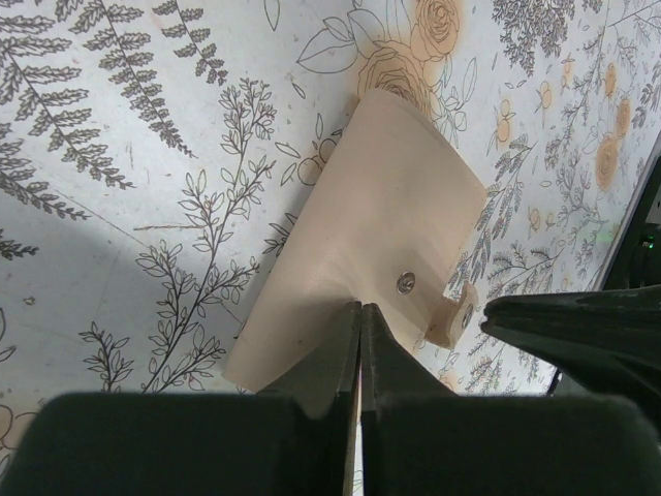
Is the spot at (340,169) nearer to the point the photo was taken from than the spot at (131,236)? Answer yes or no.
no
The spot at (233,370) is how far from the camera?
around 13.8 cm
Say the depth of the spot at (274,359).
around 13.8 cm
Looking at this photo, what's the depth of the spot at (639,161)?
around 34.9 cm
